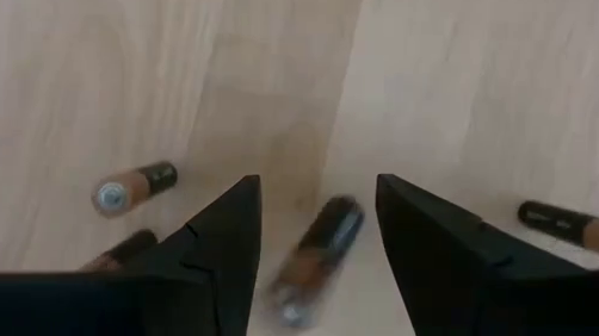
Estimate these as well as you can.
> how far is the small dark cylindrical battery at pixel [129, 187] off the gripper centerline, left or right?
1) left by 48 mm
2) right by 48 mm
1
